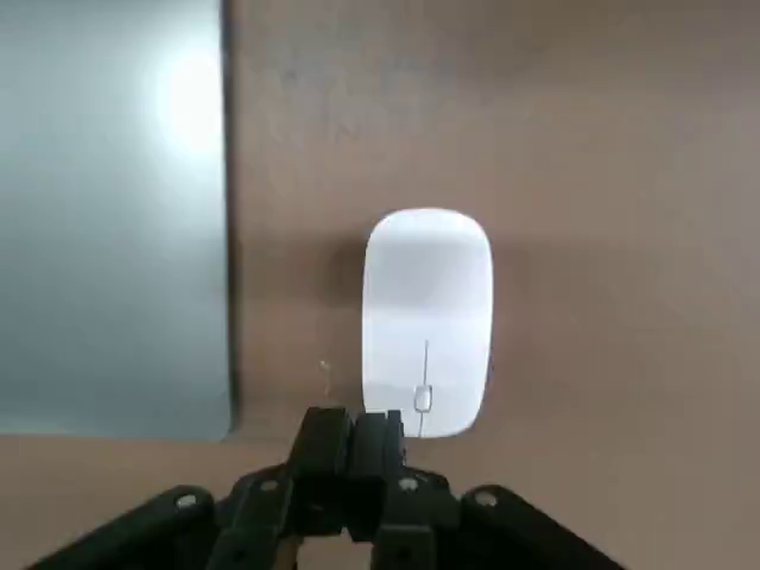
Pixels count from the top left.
Query: If I nudge the silver MacBook away from the white mouse, which way does it travel in the photo, left or right?
a: left b: right
Result: a
Query: If the white mouse were moved slightly leftward in the frame, would it get farther from the silver MacBook in the image?
a: yes b: no
Result: b
